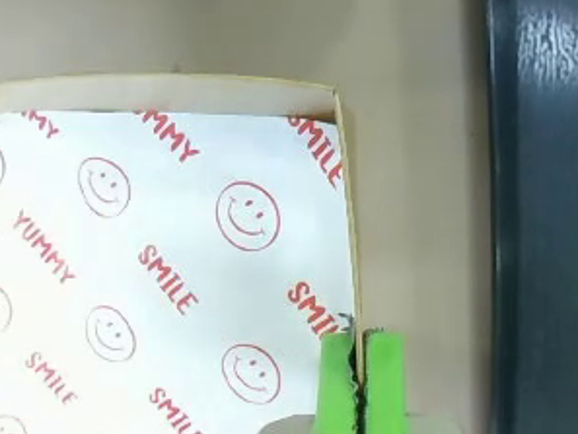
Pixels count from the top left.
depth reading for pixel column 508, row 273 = 34 centimeters.
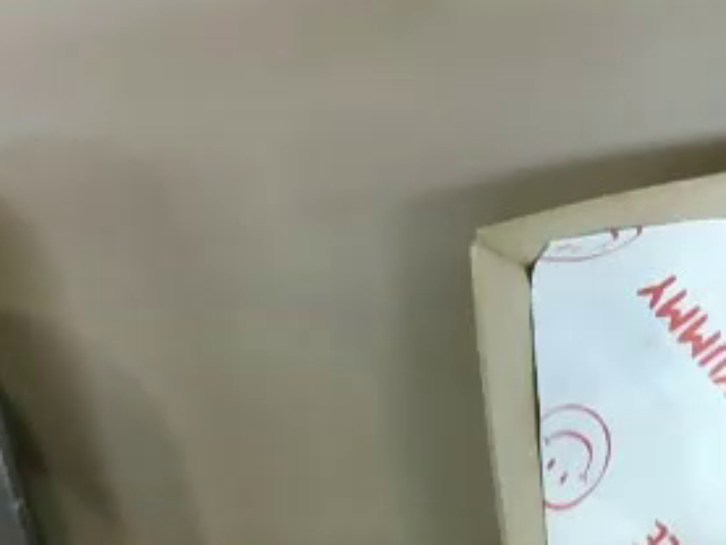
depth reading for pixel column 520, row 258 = 16 centimeters.
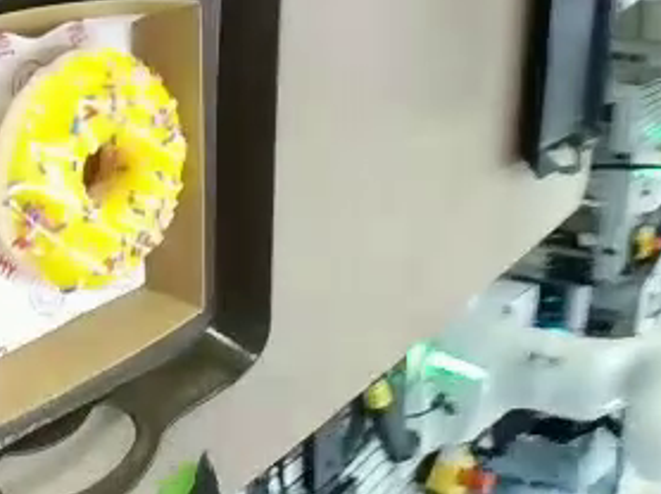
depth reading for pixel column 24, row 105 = 30 centimeters.
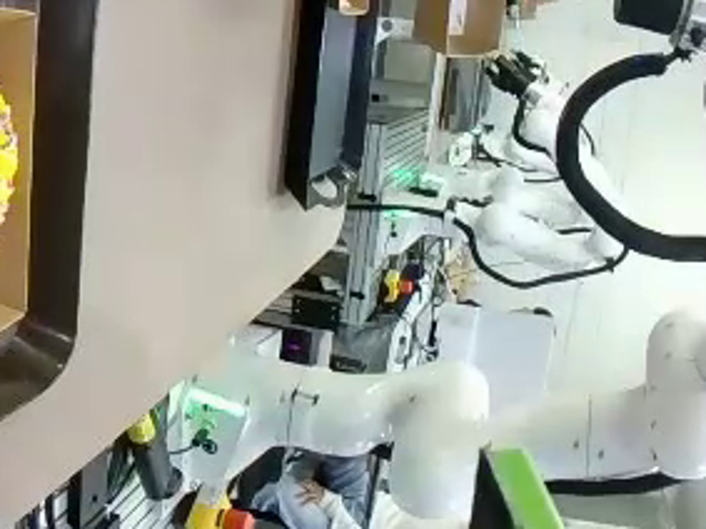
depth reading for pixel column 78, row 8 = 43 centimeters.
